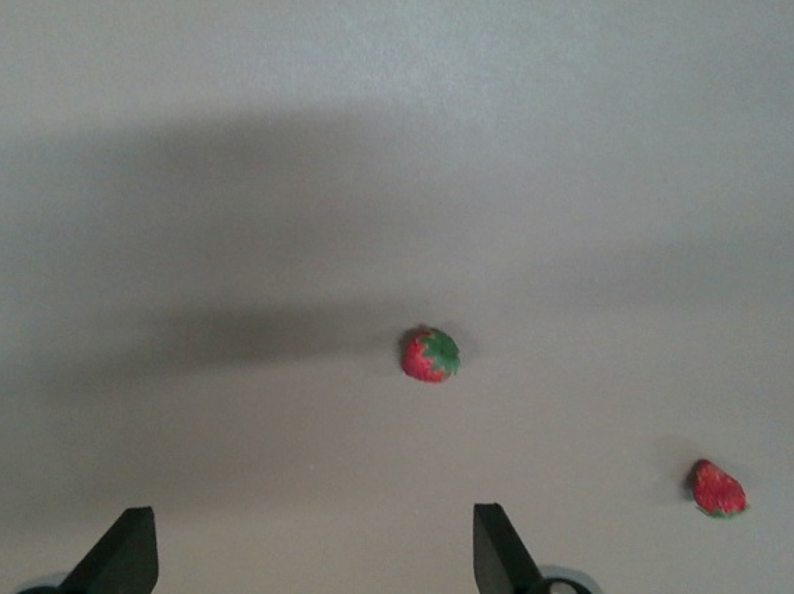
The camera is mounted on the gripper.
To point right at the red strawberry at (429, 360), I need to shift 59mm right and 15mm up.
The forward distance from the fingertips along the gripper's axis to the red strawberry at (429, 360) is 165mm.
